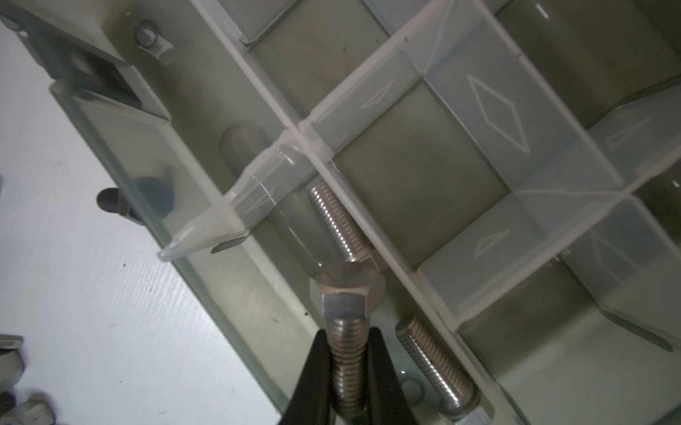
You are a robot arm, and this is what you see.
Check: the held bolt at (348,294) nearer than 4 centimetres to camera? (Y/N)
N
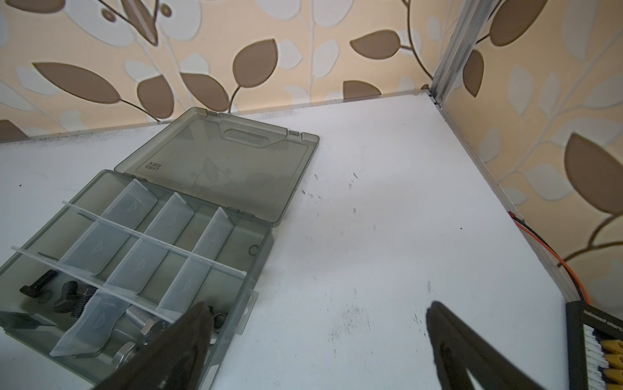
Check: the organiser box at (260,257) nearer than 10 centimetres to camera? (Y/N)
N
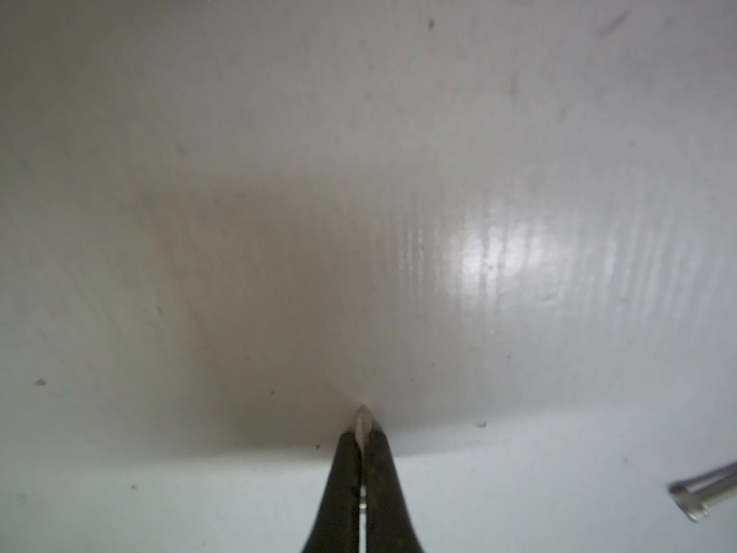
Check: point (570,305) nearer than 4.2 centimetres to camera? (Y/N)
N
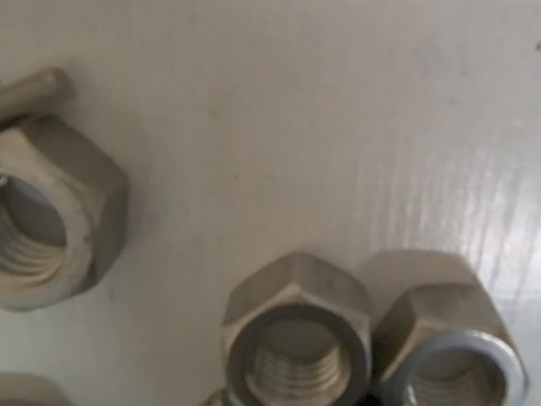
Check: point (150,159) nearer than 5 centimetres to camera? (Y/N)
N
